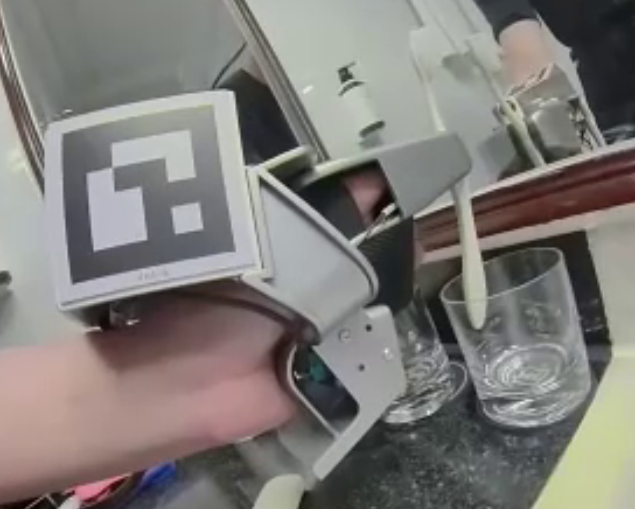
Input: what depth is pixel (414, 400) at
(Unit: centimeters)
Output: 24.1
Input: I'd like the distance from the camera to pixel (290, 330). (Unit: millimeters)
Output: 133
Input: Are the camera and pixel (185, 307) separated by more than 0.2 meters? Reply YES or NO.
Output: NO.
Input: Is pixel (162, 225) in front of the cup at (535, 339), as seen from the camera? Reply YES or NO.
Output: YES.
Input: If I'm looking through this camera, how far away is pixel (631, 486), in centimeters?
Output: 10.0
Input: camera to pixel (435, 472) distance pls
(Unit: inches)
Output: 7.1
